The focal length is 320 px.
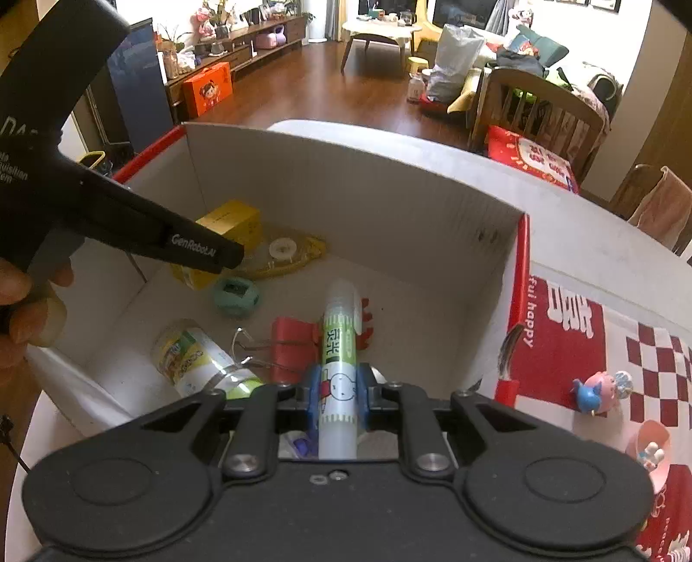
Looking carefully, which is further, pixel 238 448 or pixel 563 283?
pixel 563 283

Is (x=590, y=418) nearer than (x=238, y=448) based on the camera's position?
No

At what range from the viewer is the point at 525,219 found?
16.7 centimetres

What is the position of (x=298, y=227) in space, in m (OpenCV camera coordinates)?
(-0.035, -0.059, 0.271)

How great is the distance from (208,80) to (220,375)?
248.6 cm

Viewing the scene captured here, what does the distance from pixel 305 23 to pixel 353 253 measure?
14.028 ft

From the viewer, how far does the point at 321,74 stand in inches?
97.02

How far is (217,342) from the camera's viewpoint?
23.0cm

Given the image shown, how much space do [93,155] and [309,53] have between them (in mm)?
2796

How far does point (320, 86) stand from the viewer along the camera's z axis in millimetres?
2271

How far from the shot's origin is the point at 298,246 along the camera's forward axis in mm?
270

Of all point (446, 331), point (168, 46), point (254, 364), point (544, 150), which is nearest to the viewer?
point (254, 364)

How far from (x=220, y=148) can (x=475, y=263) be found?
220 mm

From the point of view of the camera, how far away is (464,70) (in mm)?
1658

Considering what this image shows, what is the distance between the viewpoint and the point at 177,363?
17.6 cm

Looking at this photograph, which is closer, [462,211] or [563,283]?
[462,211]

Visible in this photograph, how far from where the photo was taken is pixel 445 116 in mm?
2013

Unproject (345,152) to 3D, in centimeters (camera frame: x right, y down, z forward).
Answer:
(0.4, -9.6, 20.0)

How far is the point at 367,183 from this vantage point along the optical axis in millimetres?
210

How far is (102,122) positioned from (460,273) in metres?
2.16

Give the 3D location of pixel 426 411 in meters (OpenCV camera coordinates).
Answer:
(0.023, 0.031, 0.080)

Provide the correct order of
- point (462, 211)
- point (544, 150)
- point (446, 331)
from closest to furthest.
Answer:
point (462, 211), point (446, 331), point (544, 150)

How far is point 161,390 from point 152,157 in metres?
0.18
